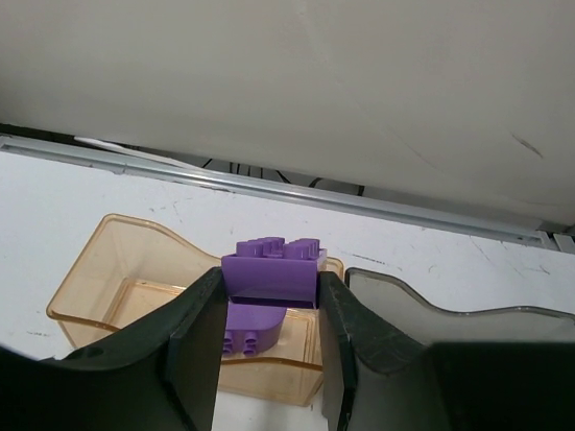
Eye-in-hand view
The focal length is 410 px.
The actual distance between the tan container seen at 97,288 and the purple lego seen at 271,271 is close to 17.6 centimeters.
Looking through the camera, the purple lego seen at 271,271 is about 13.4 centimeters away.
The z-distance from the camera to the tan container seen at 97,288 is 26.2 centimeters.
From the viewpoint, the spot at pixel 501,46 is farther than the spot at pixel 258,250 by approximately 23.2 centimeters.
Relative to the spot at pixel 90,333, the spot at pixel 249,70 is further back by 19.4 centimeters.
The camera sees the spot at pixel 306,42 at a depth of 39.1 centimeters.
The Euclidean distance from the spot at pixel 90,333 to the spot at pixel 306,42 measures 31.0 centimeters.
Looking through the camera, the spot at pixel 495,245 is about 40.5 centimeters away.
